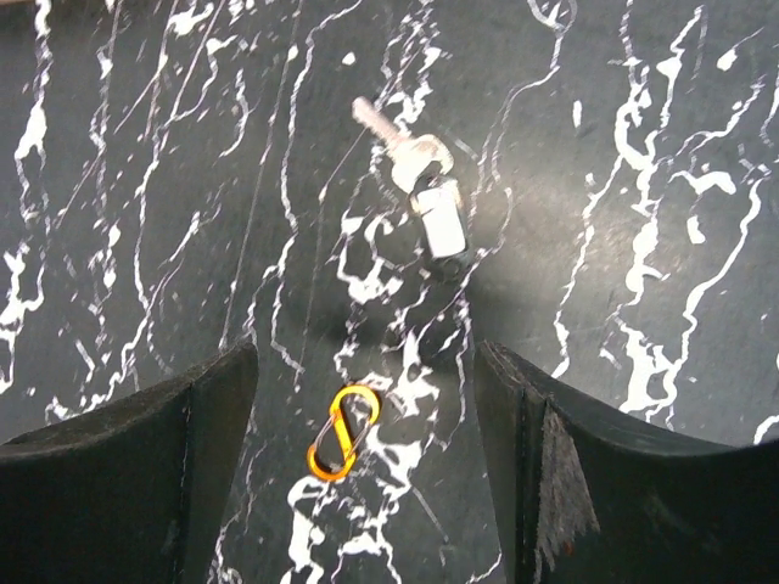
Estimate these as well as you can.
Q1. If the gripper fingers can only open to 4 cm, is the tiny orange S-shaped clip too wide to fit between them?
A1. No.

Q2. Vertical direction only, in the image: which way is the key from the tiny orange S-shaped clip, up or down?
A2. Up.

